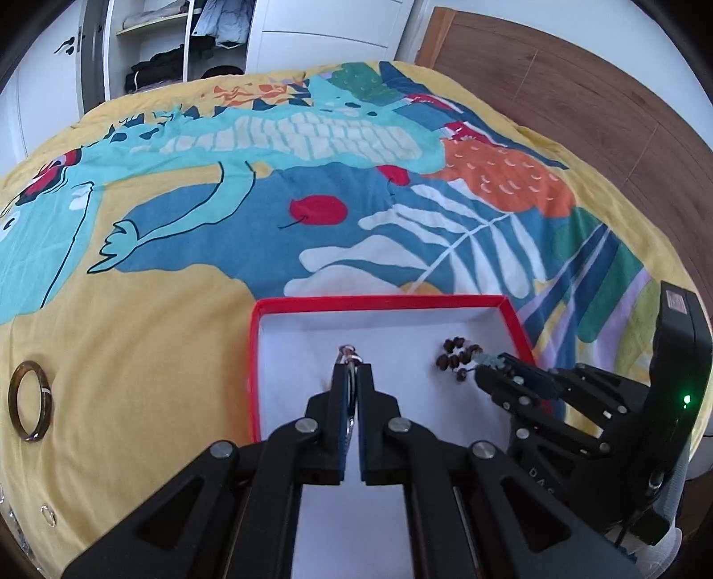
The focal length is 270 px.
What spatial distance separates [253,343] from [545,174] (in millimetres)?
488

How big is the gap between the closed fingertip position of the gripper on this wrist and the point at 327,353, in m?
0.062

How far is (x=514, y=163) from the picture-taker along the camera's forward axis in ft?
1.213

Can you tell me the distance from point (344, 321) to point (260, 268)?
0.083 m

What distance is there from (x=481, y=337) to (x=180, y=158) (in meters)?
0.432

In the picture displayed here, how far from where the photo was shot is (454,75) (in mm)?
761

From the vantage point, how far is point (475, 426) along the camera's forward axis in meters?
0.182

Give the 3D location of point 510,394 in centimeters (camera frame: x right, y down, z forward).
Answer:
(10.1, 6.0, 14.7)

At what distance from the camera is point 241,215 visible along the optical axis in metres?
0.248

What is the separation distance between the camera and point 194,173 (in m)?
0.274

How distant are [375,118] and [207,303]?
21.07 inches

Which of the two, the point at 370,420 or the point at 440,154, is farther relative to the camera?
the point at 440,154

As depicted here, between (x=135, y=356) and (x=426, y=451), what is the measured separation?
0.648 ft

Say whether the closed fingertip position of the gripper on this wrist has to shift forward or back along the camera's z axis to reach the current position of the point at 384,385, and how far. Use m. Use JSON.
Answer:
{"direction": "forward", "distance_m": 0.057}

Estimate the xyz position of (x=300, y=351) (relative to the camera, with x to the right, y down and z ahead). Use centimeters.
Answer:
(-3.7, 3.6, 18.6)

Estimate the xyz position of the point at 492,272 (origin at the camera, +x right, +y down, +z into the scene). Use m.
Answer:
(0.156, -0.032, 0.278)

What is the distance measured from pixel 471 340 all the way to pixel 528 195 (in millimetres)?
290

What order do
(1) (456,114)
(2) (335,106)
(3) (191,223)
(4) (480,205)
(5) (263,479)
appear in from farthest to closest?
(2) (335,106), (1) (456,114), (4) (480,205), (3) (191,223), (5) (263,479)

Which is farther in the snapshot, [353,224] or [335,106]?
[335,106]

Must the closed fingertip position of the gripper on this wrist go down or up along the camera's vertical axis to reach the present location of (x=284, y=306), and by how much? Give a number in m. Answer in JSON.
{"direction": "up", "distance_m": 0.031}

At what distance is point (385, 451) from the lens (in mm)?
68

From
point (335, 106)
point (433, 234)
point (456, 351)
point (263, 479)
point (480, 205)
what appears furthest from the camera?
point (335, 106)

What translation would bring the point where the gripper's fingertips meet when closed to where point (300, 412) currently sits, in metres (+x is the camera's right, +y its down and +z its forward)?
(-0.034, 0.038, 0.034)

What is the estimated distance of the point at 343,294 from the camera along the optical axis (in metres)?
0.206

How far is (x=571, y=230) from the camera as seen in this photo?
0.988 ft

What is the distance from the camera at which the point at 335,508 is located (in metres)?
0.134
